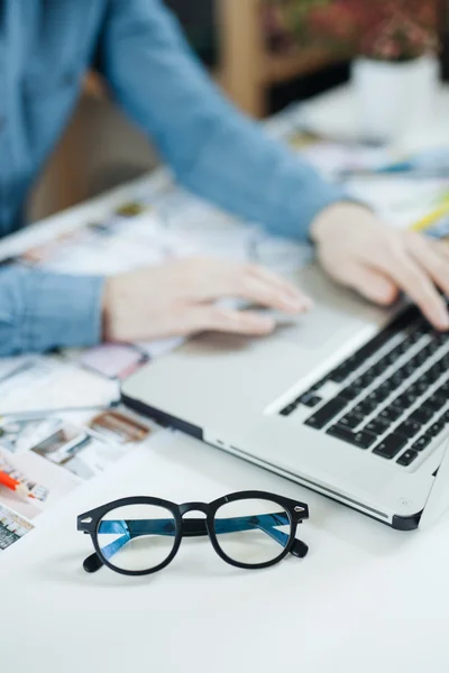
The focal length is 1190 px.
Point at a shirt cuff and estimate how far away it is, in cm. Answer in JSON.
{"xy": [60, 311], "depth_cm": 89.6}
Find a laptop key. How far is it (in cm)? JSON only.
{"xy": [353, 436], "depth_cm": 76.1}
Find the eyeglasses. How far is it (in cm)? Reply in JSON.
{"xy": [165, 529], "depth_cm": 71.8}
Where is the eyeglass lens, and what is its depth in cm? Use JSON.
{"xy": [137, 536], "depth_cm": 71.9}
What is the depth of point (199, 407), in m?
0.801
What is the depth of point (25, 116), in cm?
116.3
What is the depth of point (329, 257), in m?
0.991
